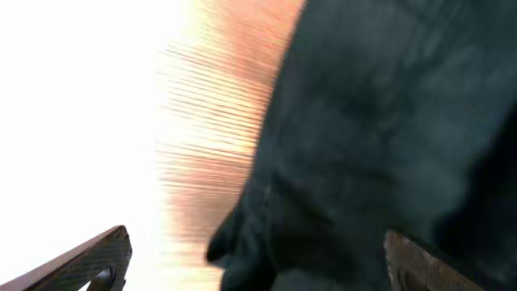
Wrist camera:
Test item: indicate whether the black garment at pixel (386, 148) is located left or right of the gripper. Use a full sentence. To reach the black garment, the hand has to go right.
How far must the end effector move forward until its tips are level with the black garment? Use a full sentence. The fingertips would come level with the black garment after a forward move of 10 cm.
